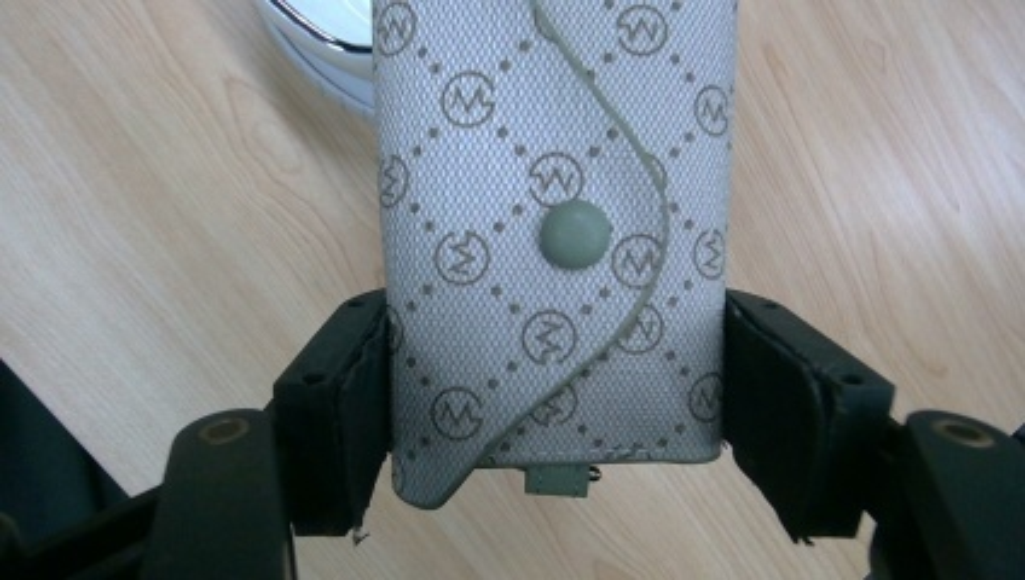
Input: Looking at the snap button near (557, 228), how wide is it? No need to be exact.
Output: I'd say 0.01 meters.
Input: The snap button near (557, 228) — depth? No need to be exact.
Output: Around 0.08 meters.
